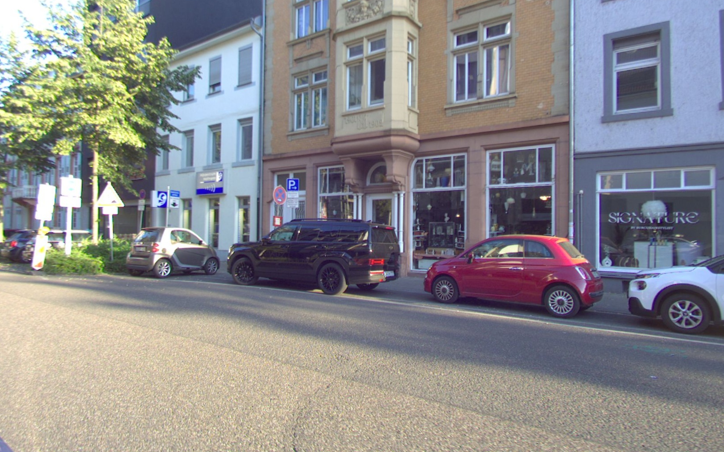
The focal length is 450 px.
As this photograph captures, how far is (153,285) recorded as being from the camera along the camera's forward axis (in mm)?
11423

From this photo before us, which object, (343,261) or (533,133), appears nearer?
(343,261)

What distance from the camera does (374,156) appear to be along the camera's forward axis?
48.0ft

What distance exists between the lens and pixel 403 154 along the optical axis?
14.2m

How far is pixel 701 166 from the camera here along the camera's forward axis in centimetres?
1066

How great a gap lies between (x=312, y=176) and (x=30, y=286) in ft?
31.7

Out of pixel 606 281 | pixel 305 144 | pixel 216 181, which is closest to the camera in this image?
pixel 606 281

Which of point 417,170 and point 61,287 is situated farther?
point 417,170

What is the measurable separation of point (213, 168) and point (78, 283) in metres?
10.0

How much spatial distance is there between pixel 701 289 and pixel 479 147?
738 cm

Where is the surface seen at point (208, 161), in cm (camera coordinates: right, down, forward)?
(-738, -302, 2104)

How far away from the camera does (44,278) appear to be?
42.3 ft

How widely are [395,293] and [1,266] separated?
16517 mm

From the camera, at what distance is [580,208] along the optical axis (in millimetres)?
11960

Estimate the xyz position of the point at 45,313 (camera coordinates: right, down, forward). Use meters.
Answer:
(-5.20, 1.40, 7.09)

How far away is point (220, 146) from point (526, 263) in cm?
1733

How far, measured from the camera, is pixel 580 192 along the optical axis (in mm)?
11950

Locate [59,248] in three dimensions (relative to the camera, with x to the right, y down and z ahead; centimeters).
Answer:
(-1147, 82, 1629)

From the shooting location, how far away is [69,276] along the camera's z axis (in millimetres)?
13814

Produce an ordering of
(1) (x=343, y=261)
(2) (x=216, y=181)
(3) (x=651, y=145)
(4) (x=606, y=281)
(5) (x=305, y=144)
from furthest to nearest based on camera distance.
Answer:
1. (2) (x=216, y=181)
2. (5) (x=305, y=144)
3. (3) (x=651, y=145)
4. (1) (x=343, y=261)
5. (4) (x=606, y=281)

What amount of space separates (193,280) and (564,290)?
31.6 ft

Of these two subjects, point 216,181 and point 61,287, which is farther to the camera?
point 216,181

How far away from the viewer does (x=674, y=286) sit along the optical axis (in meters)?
7.25
